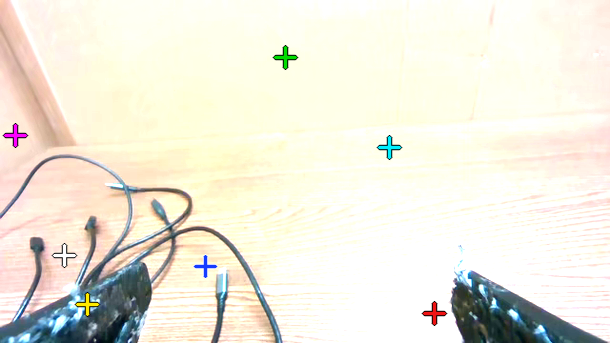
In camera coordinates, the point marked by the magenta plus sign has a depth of 585 mm.
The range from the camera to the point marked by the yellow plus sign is 68 mm.
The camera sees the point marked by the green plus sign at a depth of 556 mm.
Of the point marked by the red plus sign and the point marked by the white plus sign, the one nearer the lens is the point marked by the red plus sign.
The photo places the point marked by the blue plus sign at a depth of 329 mm.
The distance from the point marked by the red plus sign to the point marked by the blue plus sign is 227 mm.
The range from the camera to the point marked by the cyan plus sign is 535 mm.
